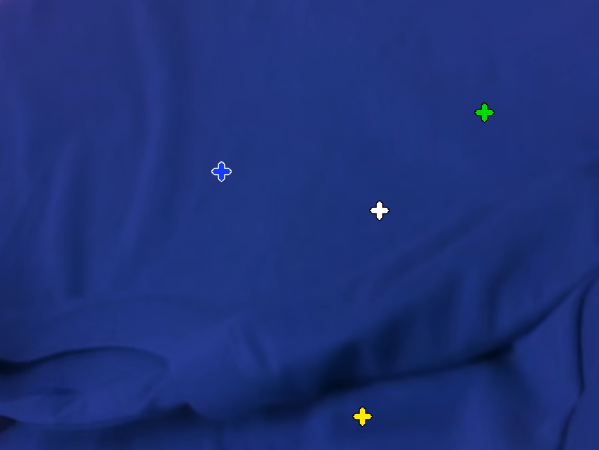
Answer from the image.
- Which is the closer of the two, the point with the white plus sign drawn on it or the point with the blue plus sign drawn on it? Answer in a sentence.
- Going with the point with the white plus sign drawn on it.
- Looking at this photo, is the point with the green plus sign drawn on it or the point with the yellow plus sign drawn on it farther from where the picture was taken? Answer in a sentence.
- The point with the green plus sign drawn on it is deeper.
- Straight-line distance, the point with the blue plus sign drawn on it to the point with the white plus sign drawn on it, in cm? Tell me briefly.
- Approximately 8.6 cm.
